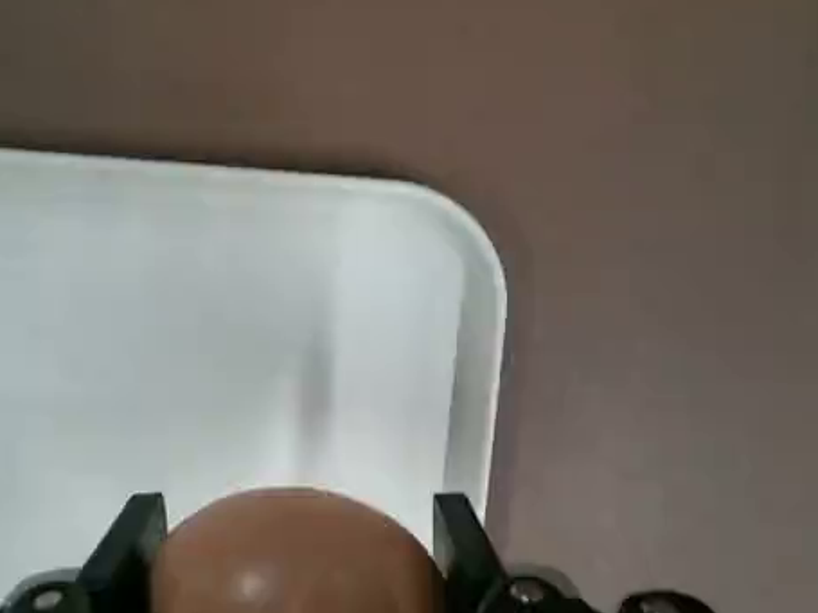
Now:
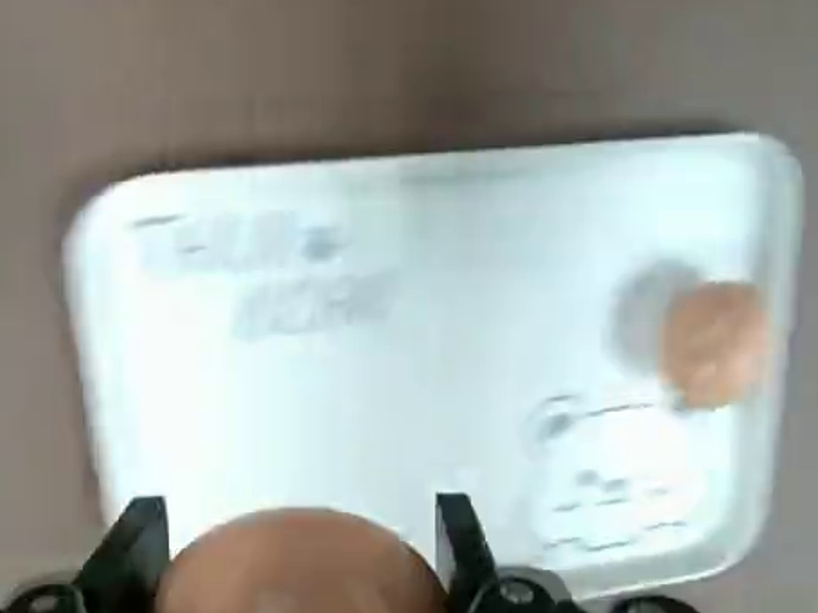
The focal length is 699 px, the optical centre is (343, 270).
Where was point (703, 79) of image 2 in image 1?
[361, 101]
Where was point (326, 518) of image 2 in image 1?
moved
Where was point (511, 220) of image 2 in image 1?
[30, 271]
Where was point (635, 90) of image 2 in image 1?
[244, 102]
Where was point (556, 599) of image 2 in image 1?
on the gripper
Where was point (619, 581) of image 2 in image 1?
out of view
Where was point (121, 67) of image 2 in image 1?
out of view
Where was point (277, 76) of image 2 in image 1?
out of view
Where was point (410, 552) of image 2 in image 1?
moved
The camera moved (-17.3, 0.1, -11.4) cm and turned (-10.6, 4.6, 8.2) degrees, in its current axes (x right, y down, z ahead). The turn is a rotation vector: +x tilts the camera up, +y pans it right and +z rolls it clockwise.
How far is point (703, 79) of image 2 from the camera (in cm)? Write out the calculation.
Match in image 1: (361, 101)
Lens distortion: small
With the camera's turn undone = (361, 101) rotated by (10.6, -4.6, -8.2) degrees = (269, -41)
Disparity in x = 269 - 703 = -434 px
Pixels from centre = 269 - 343 = -74 px
Depth = (focal length * move right - pixels from centre * move ahead) / disparity = (699 * (-17.3) - (-74) * (-11.4)) / (-434) = (-12092.7 - 843.6) / (-434) = -12936.3 / (-434) = 29.8 cm
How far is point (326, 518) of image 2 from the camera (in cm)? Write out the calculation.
Match in image 1: it moved, so can't triangulate
Estimated depth: about 14.2 cm
